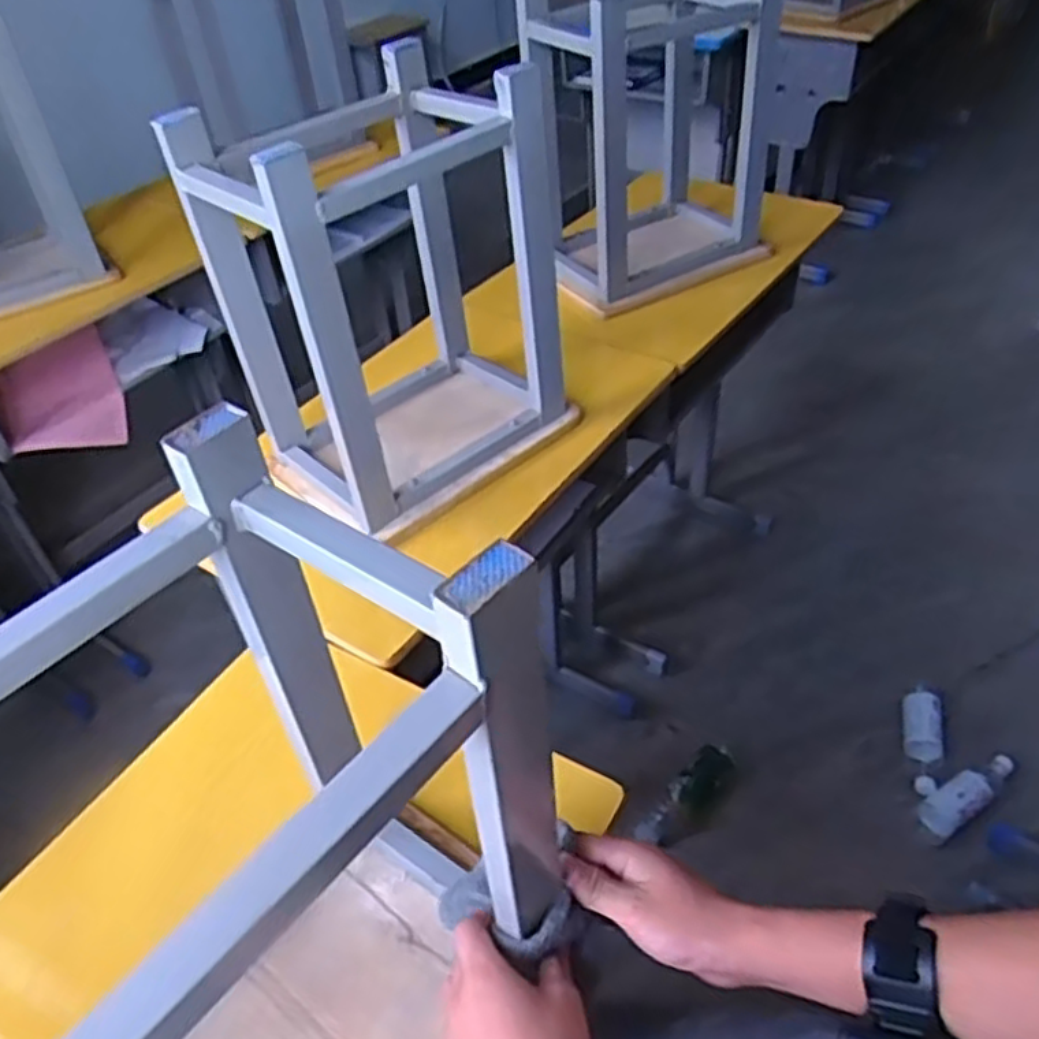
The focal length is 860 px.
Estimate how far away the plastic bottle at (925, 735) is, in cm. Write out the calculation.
Opposite edges: (921, 686), (925, 797)
Actual span: about 20.0 cm
Span in pixels = sqrt((925 - 921)^2 + (797 - 686)^2) = 111 px
Depth = focal length * actual span / span in pixels = 860 * 20.0 / 111 = 155.0 cm
